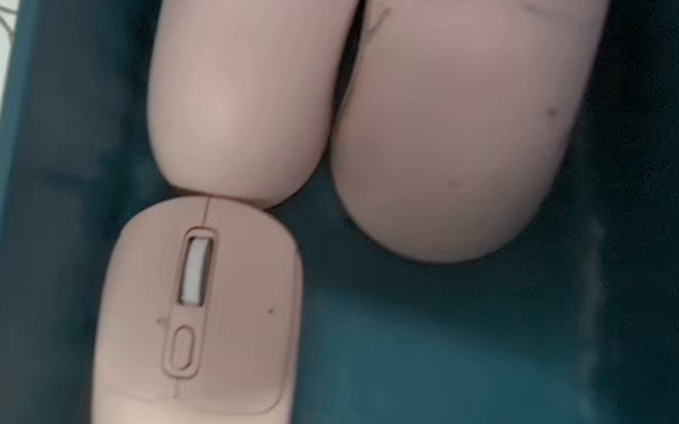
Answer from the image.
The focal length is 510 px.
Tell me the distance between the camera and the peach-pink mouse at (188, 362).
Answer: about 0.129 m
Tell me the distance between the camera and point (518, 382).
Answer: about 0.175 m
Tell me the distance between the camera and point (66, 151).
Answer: about 0.126 m
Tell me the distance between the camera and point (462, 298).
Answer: about 0.177 m
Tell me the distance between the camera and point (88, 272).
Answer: about 0.142 m
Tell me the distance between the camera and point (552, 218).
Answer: about 0.182 m
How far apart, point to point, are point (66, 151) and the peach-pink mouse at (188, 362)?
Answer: about 0.062 m
